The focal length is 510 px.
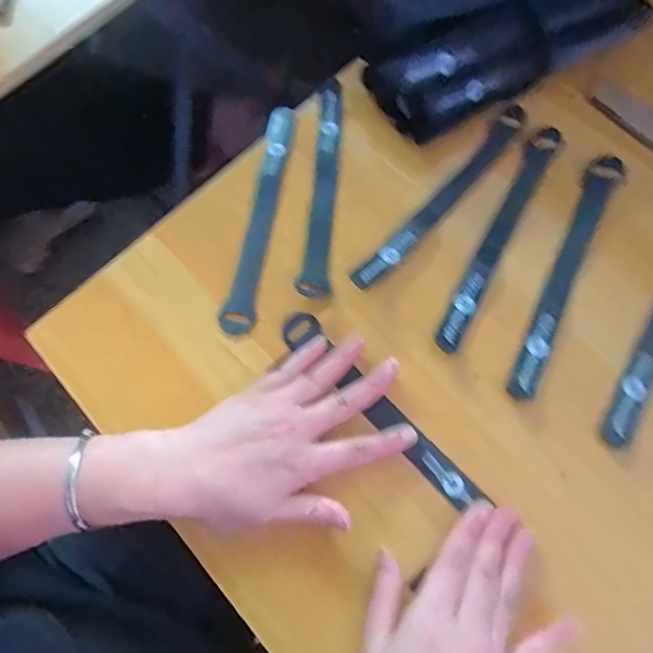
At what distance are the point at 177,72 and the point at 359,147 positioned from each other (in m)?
0.48

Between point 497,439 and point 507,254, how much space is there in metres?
0.14

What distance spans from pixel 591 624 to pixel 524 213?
27.7 centimetres

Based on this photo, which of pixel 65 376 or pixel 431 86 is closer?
pixel 431 86

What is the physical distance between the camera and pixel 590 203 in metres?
0.39

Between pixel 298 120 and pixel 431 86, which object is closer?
pixel 431 86

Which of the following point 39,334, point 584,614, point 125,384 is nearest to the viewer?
point 584,614

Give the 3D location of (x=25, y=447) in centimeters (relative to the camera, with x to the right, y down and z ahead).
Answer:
(-17.9, 7.2, 30.1)

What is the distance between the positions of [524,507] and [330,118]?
33.2 cm

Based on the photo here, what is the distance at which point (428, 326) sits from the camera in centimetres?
36.1

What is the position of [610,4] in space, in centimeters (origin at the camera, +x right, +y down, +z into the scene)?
(22.5, -25.4, 40.0)

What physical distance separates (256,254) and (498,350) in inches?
7.57

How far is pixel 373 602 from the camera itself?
29.7cm

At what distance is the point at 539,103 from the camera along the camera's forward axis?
0.42m

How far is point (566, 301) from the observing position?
367mm

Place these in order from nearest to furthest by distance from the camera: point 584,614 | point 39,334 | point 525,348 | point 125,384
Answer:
point 584,614 → point 525,348 → point 39,334 → point 125,384

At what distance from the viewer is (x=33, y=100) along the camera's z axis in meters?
0.64

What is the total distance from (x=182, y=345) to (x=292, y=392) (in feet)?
0.59

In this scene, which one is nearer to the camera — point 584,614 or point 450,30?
point 584,614

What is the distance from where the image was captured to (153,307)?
440mm

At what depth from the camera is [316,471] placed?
0.32 m

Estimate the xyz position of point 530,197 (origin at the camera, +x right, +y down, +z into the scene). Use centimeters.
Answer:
(15.9, -10.1, 39.5)

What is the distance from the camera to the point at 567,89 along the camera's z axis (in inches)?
16.85
